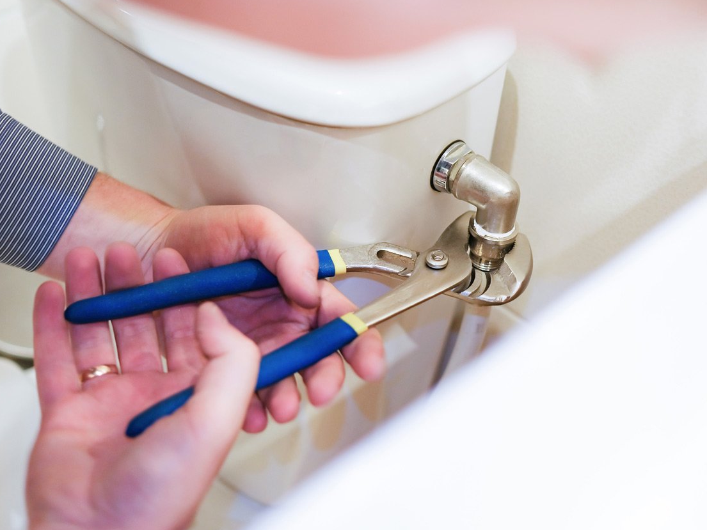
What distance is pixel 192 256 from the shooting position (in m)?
0.44

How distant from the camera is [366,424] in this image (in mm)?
596

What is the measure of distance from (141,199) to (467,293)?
235mm

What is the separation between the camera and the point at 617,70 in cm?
44

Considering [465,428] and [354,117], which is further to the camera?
[354,117]

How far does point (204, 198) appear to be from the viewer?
0.46 meters

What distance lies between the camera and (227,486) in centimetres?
64

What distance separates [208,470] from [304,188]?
7.6 inches

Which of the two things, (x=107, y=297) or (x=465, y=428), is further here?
(x=107, y=297)

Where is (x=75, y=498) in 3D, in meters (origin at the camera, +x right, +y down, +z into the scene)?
(-0.11, 0.09, 0.27)

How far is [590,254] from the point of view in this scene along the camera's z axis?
1.76ft

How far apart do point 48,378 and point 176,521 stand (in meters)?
0.13

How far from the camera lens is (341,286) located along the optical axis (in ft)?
1.61

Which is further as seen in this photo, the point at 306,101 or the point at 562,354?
the point at 306,101

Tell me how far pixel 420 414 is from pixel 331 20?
235mm

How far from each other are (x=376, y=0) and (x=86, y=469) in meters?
0.25

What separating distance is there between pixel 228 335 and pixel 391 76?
0.17m

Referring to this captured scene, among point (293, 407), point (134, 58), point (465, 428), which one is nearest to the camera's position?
point (465, 428)

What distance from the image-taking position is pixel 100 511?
0.86 ft

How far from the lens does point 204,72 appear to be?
379 mm

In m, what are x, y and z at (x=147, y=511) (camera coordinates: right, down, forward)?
(-0.08, 0.09, 0.25)

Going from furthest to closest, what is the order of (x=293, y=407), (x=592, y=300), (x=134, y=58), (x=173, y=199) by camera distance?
(x=173, y=199), (x=134, y=58), (x=293, y=407), (x=592, y=300)

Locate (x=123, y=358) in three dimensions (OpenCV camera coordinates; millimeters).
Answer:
(-129, 53, 386)
